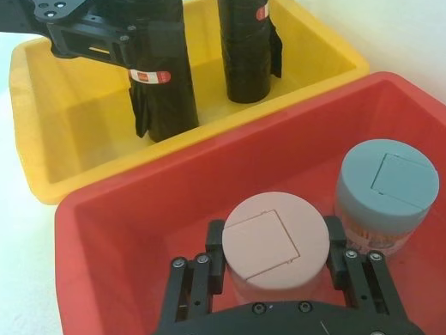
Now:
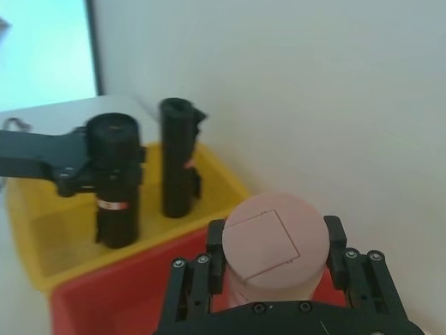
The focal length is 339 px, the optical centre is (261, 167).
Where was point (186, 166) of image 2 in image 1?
[256, 15]
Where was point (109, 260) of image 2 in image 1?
[139, 161]
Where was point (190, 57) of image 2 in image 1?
out of view
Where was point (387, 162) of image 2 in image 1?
out of view
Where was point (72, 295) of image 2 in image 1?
[90, 210]
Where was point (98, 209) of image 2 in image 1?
[130, 83]
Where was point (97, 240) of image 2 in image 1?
[138, 133]
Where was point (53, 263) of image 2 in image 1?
[88, 163]
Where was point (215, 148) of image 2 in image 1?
[298, 2]
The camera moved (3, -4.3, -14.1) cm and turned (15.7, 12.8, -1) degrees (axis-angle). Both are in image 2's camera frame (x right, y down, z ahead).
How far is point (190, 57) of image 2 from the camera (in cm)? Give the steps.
Match in image 1: out of view, so can't triangulate
Depth: about 52.5 cm
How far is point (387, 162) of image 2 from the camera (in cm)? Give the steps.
Match in image 1: out of view, so can't triangulate
Depth: about 30.6 cm
